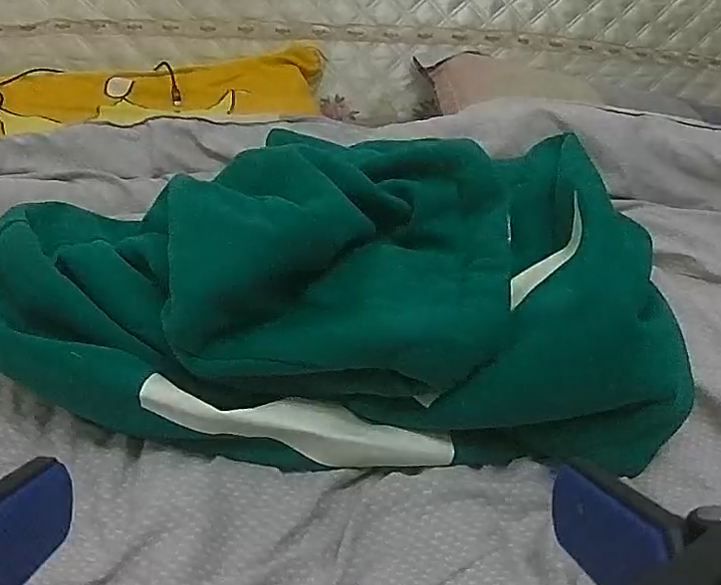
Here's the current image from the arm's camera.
point-to-point distance the spot at (33, 60)–the crumpled green garment at (317, 305): 89 cm
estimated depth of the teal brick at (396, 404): Not visible
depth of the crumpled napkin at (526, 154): No crumpled napkin in view
